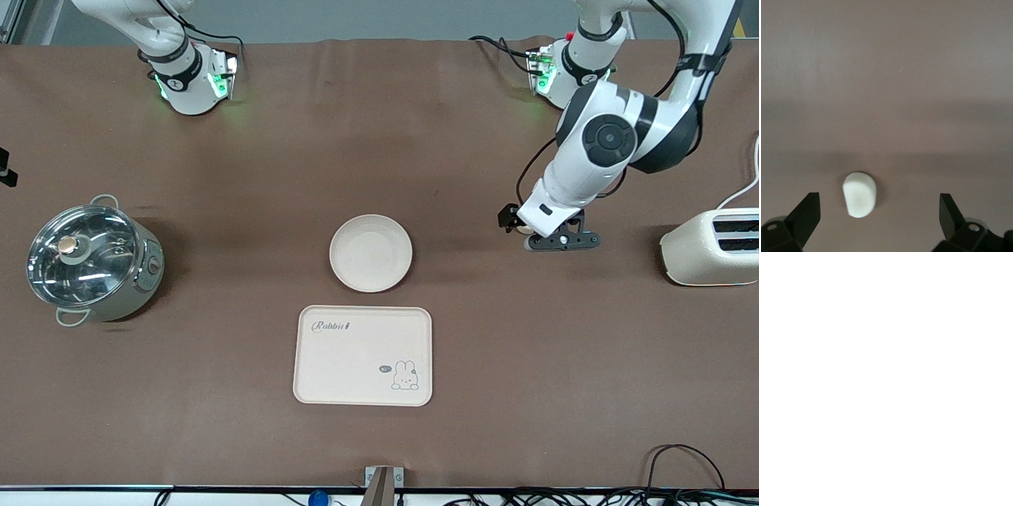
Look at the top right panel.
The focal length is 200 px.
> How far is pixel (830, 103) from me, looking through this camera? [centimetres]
The depth is 30.4 centimetres.
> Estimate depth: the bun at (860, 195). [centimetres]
Its depth is about 30.0 centimetres.
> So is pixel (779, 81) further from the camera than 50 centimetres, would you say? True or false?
False
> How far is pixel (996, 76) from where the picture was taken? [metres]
Roughly 0.286 metres.
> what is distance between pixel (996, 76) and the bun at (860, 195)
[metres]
About 0.261 metres apart.
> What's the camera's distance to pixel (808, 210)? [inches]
Roughly 5.2 inches.
